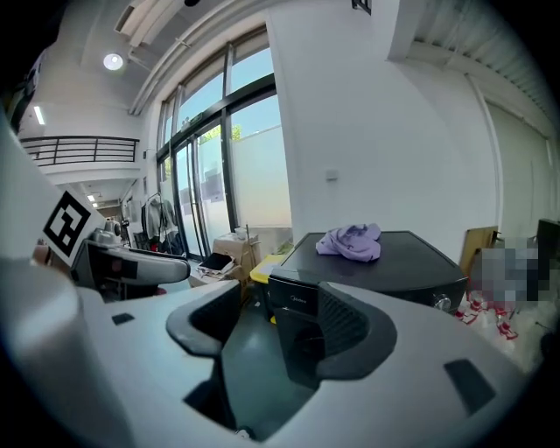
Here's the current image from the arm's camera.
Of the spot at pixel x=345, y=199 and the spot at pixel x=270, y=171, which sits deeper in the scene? the spot at pixel x=270, y=171
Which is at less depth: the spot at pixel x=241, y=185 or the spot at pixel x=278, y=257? the spot at pixel x=278, y=257
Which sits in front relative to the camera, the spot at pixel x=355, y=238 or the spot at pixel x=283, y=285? the spot at pixel x=283, y=285
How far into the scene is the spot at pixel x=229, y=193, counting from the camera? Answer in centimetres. ~174.0 cm
